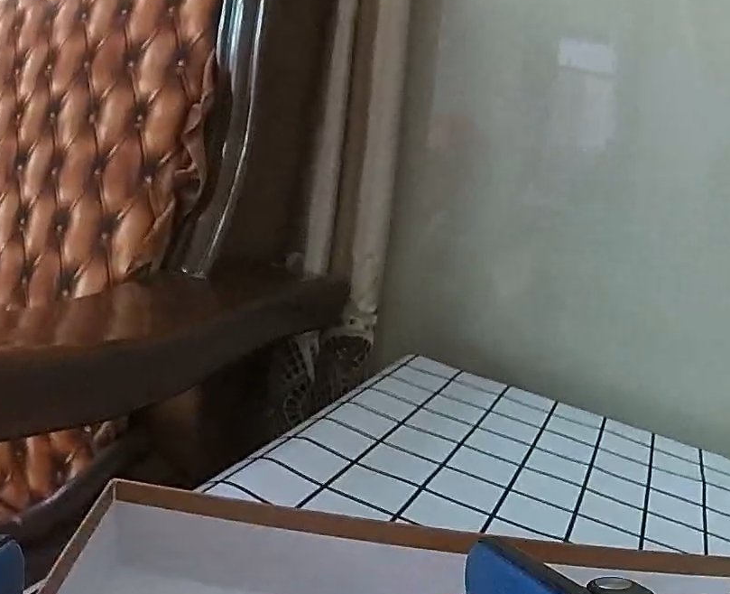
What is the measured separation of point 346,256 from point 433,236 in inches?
3.43

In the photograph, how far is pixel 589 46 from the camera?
569 mm

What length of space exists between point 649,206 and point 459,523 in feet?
1.162

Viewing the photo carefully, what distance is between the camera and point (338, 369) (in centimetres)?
67.2

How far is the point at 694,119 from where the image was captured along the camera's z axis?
21.27 inches

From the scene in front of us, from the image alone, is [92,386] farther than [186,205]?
No

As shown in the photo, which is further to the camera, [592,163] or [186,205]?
[592,163]

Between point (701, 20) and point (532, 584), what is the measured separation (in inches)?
22.98

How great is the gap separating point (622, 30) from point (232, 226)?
1.296 ft

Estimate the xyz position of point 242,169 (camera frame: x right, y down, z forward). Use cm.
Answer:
(-9.5, -10.3, 52.7)

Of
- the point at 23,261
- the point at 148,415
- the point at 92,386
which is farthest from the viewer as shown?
the point at 23,261

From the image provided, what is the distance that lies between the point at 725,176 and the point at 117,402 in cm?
52.5

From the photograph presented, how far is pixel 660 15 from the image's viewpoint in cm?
53.8

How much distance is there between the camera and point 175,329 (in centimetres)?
40.2

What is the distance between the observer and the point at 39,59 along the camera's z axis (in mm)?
593

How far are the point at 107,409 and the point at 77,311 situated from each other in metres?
0.075

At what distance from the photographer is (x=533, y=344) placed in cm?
63.0

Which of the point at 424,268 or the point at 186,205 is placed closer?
the point at 186,205

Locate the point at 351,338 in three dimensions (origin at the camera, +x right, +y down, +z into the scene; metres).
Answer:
(-0.013, 0.040, 0.666)

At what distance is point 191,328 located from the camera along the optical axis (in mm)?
414

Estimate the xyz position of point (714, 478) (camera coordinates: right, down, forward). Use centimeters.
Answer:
(28.9, 13.5, 48.1)

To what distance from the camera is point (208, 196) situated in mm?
527

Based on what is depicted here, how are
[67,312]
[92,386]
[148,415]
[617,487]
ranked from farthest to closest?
[148,415] → [617,487] → [67,312] → [92,386]
